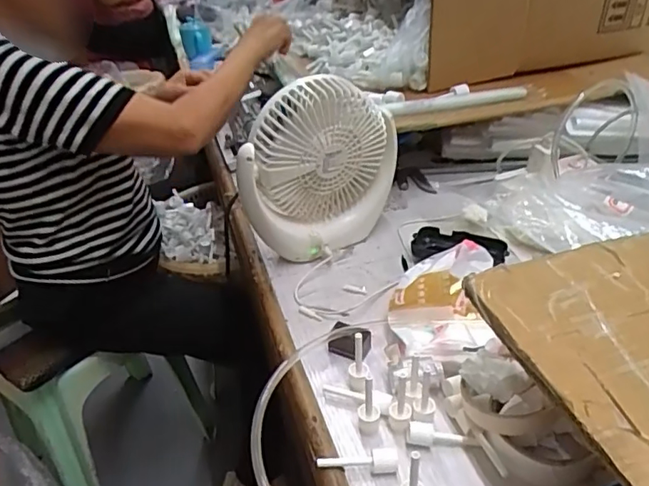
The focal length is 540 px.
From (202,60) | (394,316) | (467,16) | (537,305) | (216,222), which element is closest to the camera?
(537,305)

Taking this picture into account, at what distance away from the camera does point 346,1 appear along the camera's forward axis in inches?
45.03

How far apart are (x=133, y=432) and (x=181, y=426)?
0.142 m

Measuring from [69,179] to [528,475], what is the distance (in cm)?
71.1

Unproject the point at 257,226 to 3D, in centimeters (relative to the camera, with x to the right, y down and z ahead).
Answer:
(-8.3, -2.0, 66.2)

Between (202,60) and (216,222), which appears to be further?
(202,60)

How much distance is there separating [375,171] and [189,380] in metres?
0.793

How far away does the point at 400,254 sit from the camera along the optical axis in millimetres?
674

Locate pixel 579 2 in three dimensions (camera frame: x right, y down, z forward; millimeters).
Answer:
(396, -374, 838)

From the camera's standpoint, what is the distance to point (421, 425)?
455 mm

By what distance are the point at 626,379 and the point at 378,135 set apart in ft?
1.318

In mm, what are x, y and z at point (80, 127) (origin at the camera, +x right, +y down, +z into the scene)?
(-322, -153, 713)

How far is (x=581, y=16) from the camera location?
0.853 metres

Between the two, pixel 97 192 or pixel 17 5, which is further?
pixel 97 192

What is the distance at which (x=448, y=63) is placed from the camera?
820 millimetres

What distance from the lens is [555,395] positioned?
0.335 metres

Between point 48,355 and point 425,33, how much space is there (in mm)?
800

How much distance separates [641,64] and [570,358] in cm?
74.7

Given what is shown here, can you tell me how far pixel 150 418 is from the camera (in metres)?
1.508

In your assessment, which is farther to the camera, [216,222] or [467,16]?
[216,222]

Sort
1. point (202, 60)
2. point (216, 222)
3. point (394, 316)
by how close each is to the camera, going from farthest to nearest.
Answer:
1. point (202, 60)
2. point (216, 222)
3. point (394, 316)

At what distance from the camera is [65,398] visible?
3.237ft

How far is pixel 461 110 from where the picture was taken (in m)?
0.776
